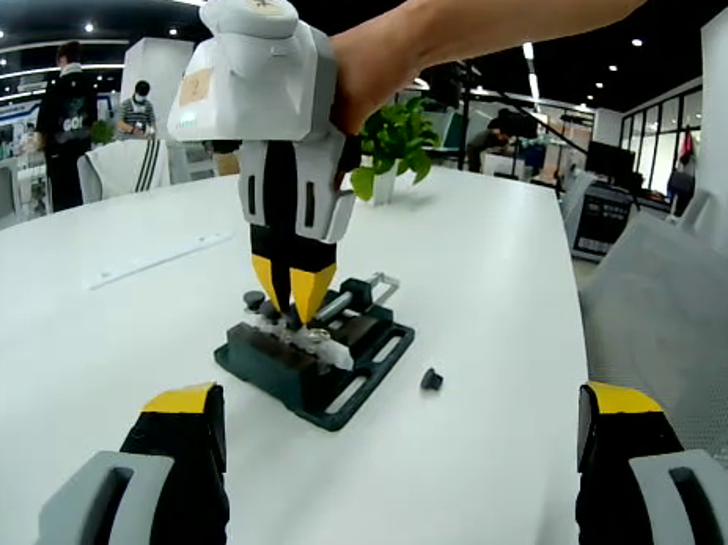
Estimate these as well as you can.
Judging from the image, how far is the point at (x=277, y=395) from the point at (x=258, y=25)? [cm]
approximately 23.4 cm
camera to the point at (x=360, y=264) distance pls
[cm]
approximately 50.1 cm
Need to know if the point at (x=277, y=395) is further from the camera than the point at (x=261, y=475).
yes
whats closer to the camera the point at (x=362, y=415) or the point at (x=562, y=481)
the point at (x=562, y=481)
Depth estimate for the point at (x=258, y=25), please. [cm]
approximately 9.9 cm
How far off is the point at (x=562, y=481) from the point at (x=297, y=351)? [cm]
approximately 21.3 cm
